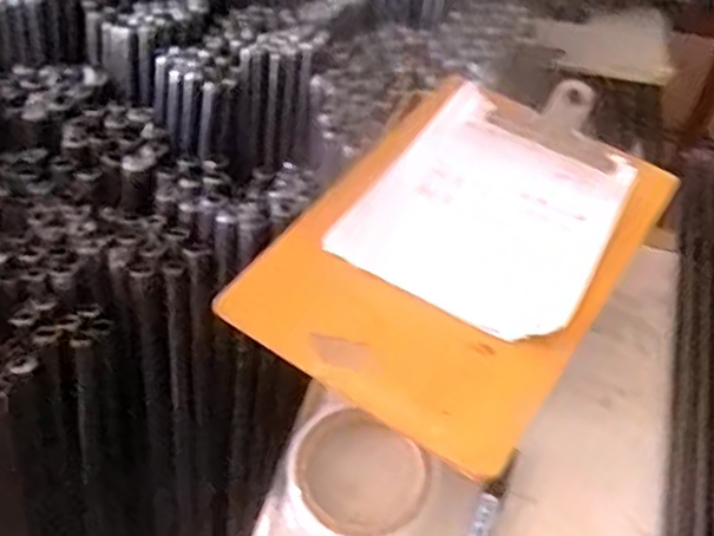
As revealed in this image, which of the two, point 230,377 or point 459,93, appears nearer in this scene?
point 459,93

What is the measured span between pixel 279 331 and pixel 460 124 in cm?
22.4

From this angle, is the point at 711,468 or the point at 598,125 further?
the point at 598,125

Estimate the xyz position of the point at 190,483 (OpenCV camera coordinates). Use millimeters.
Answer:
(-178, 230, 832)

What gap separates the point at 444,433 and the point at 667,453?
0.206 metres

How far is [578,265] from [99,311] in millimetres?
429

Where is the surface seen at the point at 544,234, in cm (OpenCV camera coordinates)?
(12.4, -2.2, 51.1)

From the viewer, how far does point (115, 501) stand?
30.94 inches

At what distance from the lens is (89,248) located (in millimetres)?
722

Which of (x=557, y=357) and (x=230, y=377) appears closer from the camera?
(x=557, y=357)

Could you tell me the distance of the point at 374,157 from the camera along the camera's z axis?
1.802 feet

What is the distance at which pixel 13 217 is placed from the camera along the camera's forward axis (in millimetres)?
748

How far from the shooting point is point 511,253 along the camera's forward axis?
0.505 metres

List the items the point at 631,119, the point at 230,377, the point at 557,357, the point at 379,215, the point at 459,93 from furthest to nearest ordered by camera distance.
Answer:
the point at 631,119
the point at 230,377
the point at 459,93
the point at 379,215
the point at 557,357

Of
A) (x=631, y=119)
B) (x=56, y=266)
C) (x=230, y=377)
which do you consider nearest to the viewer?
(x=56, y=266)

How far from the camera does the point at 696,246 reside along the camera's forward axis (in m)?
0.655

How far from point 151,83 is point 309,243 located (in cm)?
39.4

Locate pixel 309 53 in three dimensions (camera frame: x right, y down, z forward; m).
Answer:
(-0.046, -0.209, 0.759)

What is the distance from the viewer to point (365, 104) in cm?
74.5

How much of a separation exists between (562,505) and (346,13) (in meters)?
0.541

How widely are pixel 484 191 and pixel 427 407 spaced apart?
171mm

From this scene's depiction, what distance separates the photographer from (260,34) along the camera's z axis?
78.4cm

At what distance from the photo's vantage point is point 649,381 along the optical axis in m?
0.570
